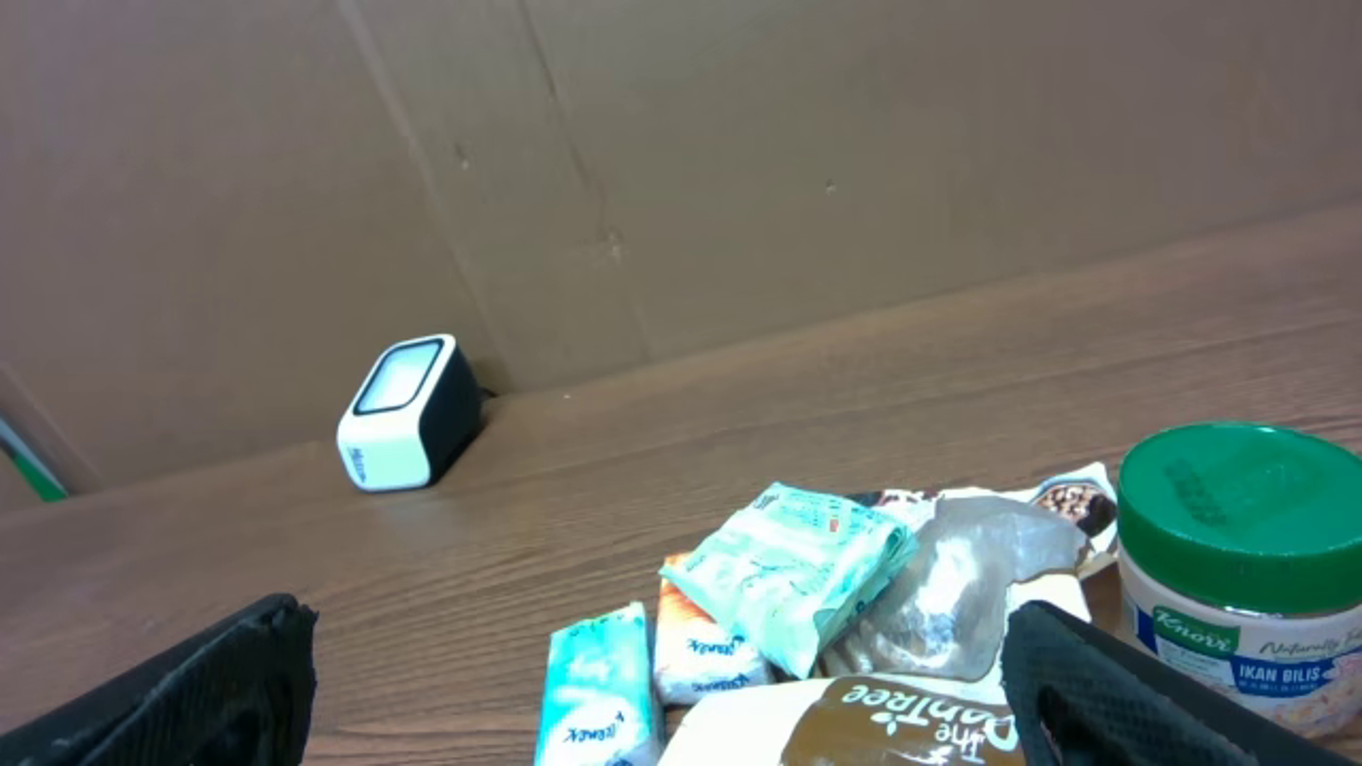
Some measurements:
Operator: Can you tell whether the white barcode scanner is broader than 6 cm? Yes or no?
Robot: yes
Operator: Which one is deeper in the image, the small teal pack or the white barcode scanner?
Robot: white barcode scanner
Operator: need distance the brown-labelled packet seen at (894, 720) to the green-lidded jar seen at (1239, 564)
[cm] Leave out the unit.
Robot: 10.9
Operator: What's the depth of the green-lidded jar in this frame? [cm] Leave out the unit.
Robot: 19.6
